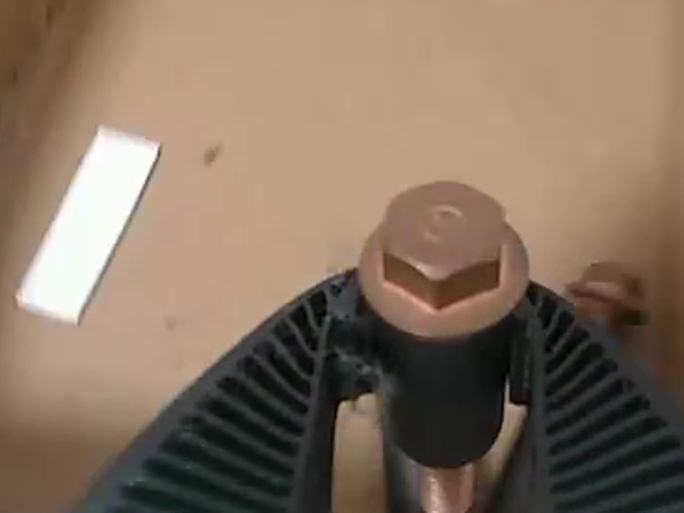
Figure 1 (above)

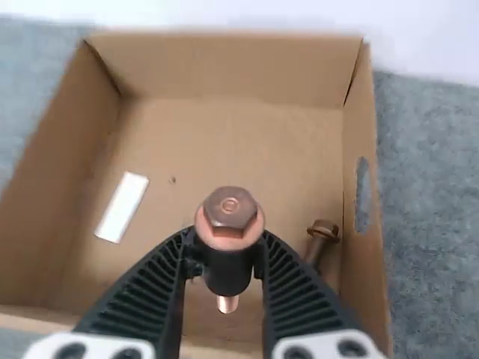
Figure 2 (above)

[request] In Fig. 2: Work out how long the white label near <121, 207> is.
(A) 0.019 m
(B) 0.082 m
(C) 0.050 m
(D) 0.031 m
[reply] C
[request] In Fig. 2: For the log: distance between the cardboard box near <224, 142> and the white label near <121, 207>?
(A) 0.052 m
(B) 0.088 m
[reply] B
